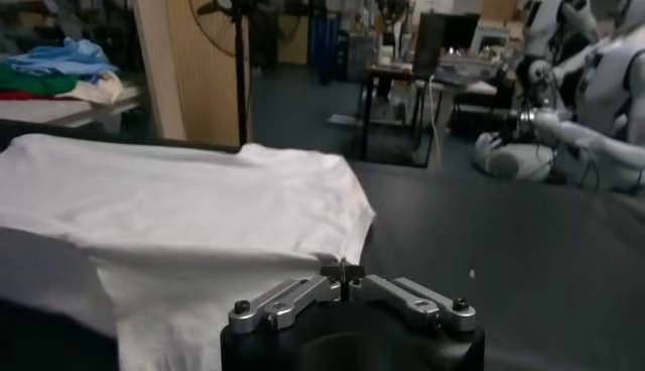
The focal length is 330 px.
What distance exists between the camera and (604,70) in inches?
54.24

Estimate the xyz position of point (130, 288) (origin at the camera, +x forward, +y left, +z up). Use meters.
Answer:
(0.290, 0.170, -0.086)

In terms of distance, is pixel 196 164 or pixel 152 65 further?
pixel 152 65

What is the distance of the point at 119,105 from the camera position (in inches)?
41.11

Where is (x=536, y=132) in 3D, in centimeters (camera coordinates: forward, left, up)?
(137.9, -89.1, 24.5)

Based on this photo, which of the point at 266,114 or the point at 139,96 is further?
the point at 266,114

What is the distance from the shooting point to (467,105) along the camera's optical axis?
149.94 inches

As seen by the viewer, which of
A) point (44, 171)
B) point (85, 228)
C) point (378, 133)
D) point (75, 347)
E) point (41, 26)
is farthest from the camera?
point (378, 133)

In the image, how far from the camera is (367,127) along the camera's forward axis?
2381 millimetres

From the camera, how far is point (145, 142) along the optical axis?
0.65m

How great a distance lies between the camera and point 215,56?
188.1 centimetres

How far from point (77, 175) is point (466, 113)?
3.84m

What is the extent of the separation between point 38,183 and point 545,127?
159.3cm

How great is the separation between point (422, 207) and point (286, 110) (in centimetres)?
376.6

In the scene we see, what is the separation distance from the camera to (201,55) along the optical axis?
1882 mm

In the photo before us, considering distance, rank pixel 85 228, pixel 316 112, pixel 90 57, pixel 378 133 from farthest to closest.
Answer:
1. pixel 316 112
2. pixel 378 133
3. pixel 90 57
4. pixel 85 228

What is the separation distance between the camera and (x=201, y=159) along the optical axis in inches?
22.62

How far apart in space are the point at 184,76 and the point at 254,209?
1.81 metres

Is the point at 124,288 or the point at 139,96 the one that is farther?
the point at 139,96

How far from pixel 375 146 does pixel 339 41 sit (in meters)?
4.35

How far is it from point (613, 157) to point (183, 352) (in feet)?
5.34

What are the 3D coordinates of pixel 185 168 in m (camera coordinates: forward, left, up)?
(0.545, 0.227, 0.037)

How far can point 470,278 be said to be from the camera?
354 mm
